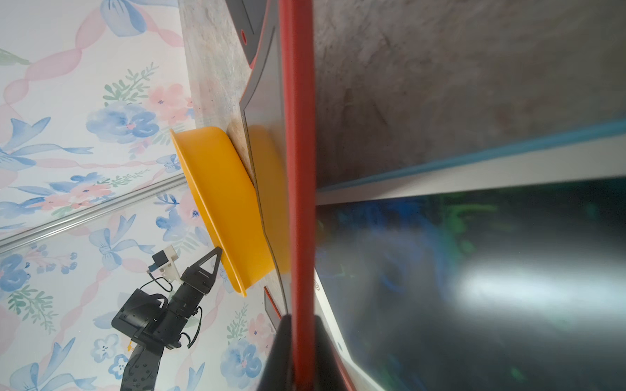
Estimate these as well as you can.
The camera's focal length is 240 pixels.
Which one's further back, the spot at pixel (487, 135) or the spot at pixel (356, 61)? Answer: I think the spot at pixel (356, 61).
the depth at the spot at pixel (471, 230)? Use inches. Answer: About 3.6 in from the camera.
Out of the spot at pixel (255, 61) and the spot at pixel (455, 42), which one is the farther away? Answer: The spot at pixel (255, 61) sits farther back.
